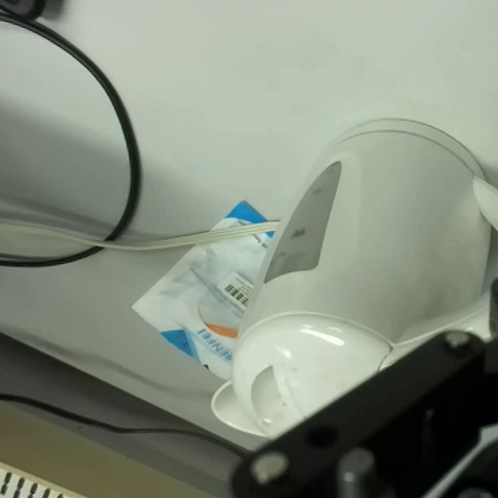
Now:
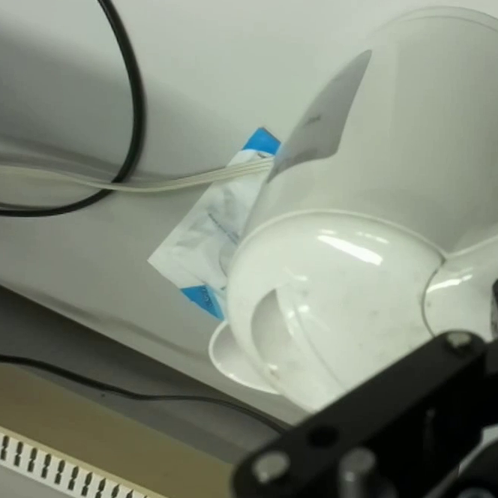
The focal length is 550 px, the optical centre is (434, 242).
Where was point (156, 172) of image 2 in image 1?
[146, 232]
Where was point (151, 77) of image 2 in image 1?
[148, 154]
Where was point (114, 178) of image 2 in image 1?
[107, 237]
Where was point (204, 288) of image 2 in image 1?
[182, 331]
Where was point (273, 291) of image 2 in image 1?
[270, 367]
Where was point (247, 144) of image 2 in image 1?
[230, 213]
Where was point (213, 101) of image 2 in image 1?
[202, 177]
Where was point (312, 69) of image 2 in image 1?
[289, 156]
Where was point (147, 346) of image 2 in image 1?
[125, 382]
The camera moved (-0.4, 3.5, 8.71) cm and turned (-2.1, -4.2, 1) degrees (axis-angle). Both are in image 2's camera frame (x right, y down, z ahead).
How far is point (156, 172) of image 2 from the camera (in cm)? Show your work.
In image 1: (146, 232)
Lens distortion: small
Corrected for the turn = (146, 232) rotated by (2.1, 4.2, -1) degrees = (195, 217)
Parallax in y = 217 - 172 = 45 px
Pixels from centre = 217 - 242 = -25 px
Depth = (focal length * move down - pixels from centre * move ahead) / parallax = (550 * 3.5 - (-25) * 8.71) / 45 = (1925 - (-217.75)) / 45 = 2142.75 / 45 = 47.6 cm
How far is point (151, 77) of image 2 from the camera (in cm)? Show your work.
In image 1: (148, 154)
Lens distortion: small
Corrected for the turn = (148, 154) rotated by (2.1, 4.2, -1) degrees = (194, 141)
Parallax in y = 141 - 77 = 64 px
Pixels from centre = 141 - 242 = -101 px
Depth = (focal length * move down - pixels from centre * move ahead) / parallax = (550 * 3.5 - (-101) * 8.71) / 64 = (1925 - (-879.71)) / 64 = 2804.71 / 64 = 43.8 cm
